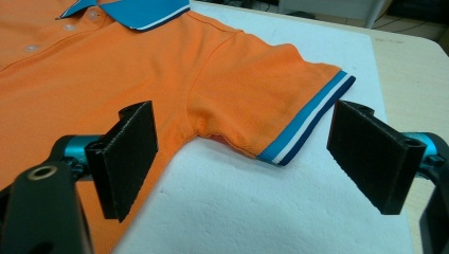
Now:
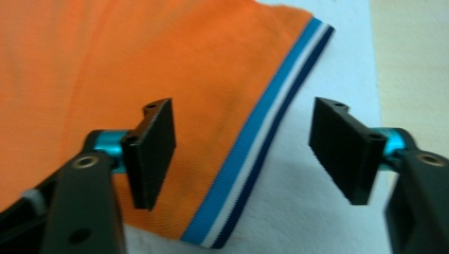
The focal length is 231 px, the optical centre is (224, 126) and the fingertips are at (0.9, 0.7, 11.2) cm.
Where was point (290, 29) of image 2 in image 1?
[327, 73]
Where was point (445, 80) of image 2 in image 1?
[437, 126]
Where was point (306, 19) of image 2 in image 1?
[337, 70]
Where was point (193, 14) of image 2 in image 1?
[264, 58]
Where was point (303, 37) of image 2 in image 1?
[334, 77]
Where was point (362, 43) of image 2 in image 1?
[374, 89]
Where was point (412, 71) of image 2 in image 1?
[412, 117]
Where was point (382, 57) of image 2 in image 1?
[389, 106]
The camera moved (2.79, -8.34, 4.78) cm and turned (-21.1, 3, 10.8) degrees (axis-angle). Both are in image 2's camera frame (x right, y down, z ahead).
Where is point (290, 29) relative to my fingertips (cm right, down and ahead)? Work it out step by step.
In image 1: (327, 73)
Lens distortion: small
Without the rotation = (327, 73) rotated by (21.1, -3, -10.8) degrees = (308, -49)
Disparity in y = -49 - 29 = -78 px
Pixels from centre = -49 - 126 = -175 px
Depth = (focal length × move down - pixels from centre × move ahead) / disparity = (231 × (-8.34) - (-175) × 4.78) / (-78) = (-1926.54 - (-836.5)) / (-78) = -1090.04 / (-78) = 14.0 cm
Right of the camera ≈ 4.1 cm
Down from the camera ≈ -6.0 cm
Offset = (right, down, depth) - fingertips = (4.1, -6.0, 14.0) - (0.9, 0.7, 11.2) = (3.2, -6.7, 2.8) cm
Between the fingers? no
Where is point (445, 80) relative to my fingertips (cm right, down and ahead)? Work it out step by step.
In image 1: (437, 126)
Lens distortion: small
Without the rotation = (437, 126) rotated by (21.1, -3, -10.8) degrees = (424, -3)
Disparity in y = -3 - 80 = -83 px
Pixels from centre = -3 - 126 = -129 px
Depth = (focal length × move down - pixels from centre × move ahead) / disparity = (231 × (-8.34) - (-129) × 4.78) / (-83) = (-1926.54 - (-616.62)) / (-83) = -1309.92 / (-83) = 15.8 cm
Right of the camera ≈ 15.3 cm
Down from the camera ≈ -3.2 cm
Offset = (right, down, depth) - fingertips = (15.3, -3.2, 15.8) - (0.9, 0.7, 11.2) = (14.4, -3.9, 4.6) cm
Between the fingers? no
